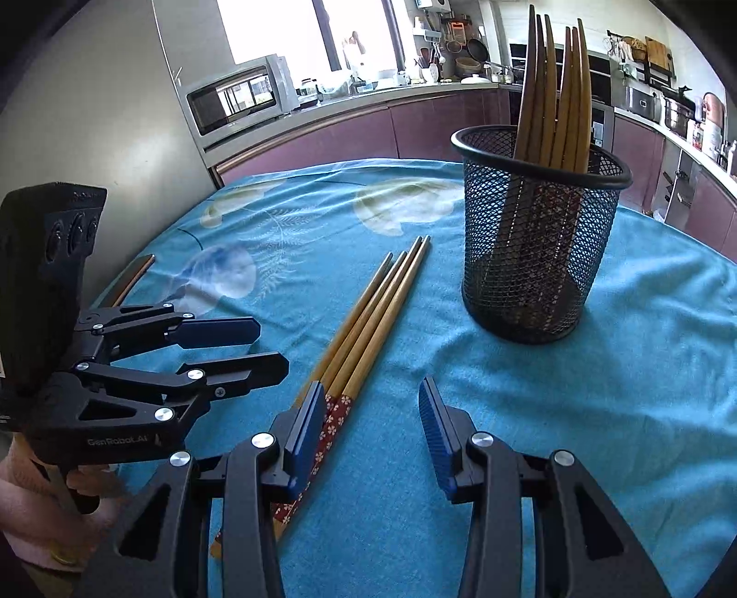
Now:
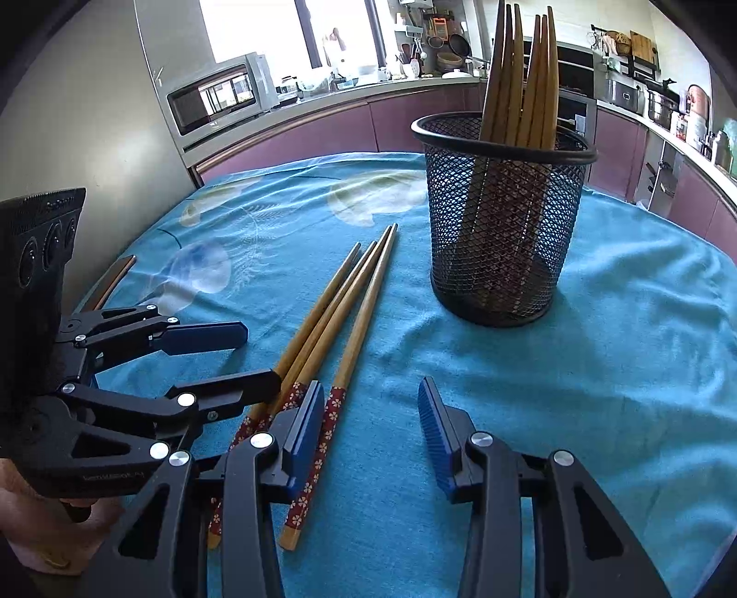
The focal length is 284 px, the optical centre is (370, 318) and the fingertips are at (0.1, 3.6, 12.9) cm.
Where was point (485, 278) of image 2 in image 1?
[519, 296]
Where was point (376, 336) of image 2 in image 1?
[407, 350]
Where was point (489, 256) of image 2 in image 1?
[523, 274]
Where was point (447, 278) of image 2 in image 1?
[480, 294]
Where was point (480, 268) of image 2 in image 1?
[514, 286]
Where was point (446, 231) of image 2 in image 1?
[479, 246]
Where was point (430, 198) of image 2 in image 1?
[467, 212]
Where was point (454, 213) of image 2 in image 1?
[489, 228]
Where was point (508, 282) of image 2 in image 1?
[541, 301]
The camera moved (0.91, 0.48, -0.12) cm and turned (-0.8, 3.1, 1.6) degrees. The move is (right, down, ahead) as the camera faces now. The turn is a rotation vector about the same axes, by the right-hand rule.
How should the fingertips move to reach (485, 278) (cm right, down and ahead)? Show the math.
Match in image 1: (519, 296)
Lens distortion: too large to triangulate
Depth ≈ 12.5 cm
Right of the camera ≈ 5.4 cm
Down from the camera ≈ -1.9 cm
Offset = (right, down, depth) - fingertips = (5.4, -1.9, 12.5) - (0.1, 3.6, 12.9) = (5.3, -5.5, -0.4) cm
Would the fingertips close on that exact spot? no
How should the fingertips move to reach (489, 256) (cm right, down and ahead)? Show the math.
Match in image 1: (523, 274)
Lens distortion: too large to triangulate
Depth ≈ 11.6 cm
Right of the camera ≈ 5.3 cm
Down from the camera ≈ -2.7 cm
Offset = (right, down, depth) - fingertips = (5.3, -2.7, 11.6) - (0.1, 3.6, 12.9) = (5.2, -6.3, -1.3) cm
Would the fingertips close on that exact spot? no
